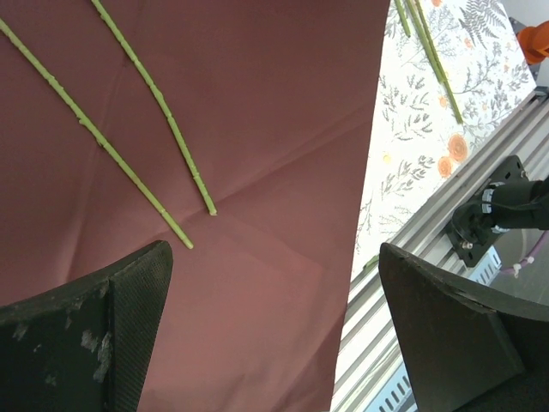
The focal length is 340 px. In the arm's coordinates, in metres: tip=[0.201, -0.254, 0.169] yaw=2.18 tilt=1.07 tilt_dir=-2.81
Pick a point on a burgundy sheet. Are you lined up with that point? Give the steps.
Burgundy sheet: pixel (268, 83)
Where the gripper would land, going straight down: (194, 250)
Gap right in the picture ≈ 0.067 m
Gap up in the picture ≈ 0.166 m
Picture right, in the arm's axes = (cos(yaw), sin(yaw)) = (cos(2.18), sin(2.18)) = (-0.572, 0.820)
Picture up, in the arm's axes = (-sin(yaw), cos(yaw)) = (-0.820, -0.572)
Move = gap right × picture right + gap up × picture up = 0.067 × (-0.572, 0.820) + 0.166 × (-0.820, -0.572) = (-0.174, -0.040) m
Goal = tip + move = (0.201, -0.254) + (-0.174, -0.040) = (0.027, -0.294) m
Length of the move = √((-0.174)² + (-0.040)²) = 0.179 m
Lined up (within 0.02 m)? 0.179 ≥ 0.02, so no
